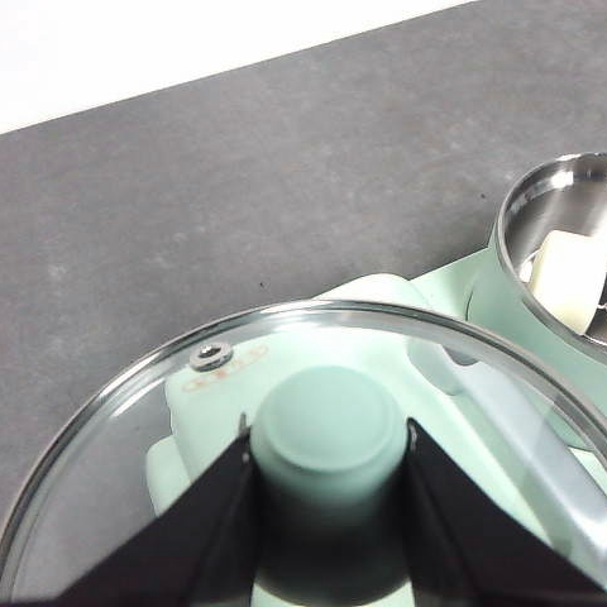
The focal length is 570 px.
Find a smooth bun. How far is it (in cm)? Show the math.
Pixel: (568, 282)
Edge pixels: (532, 271), (602, 290)
Span in pixels = √((602 - 532)² + (290 - 271)²) = 73 px
True span ≈ 3.9 cm
Depth = focal length · true span / span in pixels = 570 · 3.9 / 73 = 30.5 cm
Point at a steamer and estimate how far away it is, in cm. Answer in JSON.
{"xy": [512, 297], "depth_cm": 30.2}
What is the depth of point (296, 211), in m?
0.51
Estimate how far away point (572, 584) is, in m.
0.07
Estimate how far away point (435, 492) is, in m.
0.09
